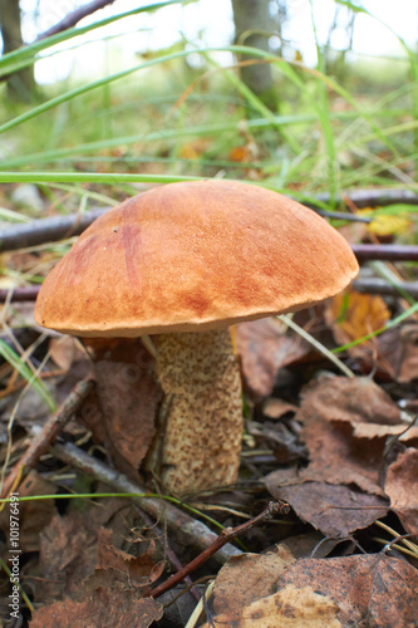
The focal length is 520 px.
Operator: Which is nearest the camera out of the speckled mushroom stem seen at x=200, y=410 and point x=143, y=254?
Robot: point x=143, y=254
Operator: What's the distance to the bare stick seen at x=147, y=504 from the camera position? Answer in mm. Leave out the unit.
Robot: 175
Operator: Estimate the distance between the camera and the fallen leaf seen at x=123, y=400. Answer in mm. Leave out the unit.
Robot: 187
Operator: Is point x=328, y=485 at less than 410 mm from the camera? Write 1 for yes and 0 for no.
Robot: 1
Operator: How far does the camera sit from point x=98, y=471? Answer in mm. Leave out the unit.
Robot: 186
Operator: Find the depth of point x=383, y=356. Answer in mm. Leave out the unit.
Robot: 252
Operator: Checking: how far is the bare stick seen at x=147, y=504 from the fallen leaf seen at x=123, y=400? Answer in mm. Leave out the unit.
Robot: 37
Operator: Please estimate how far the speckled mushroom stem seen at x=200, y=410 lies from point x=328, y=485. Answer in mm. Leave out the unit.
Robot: 50
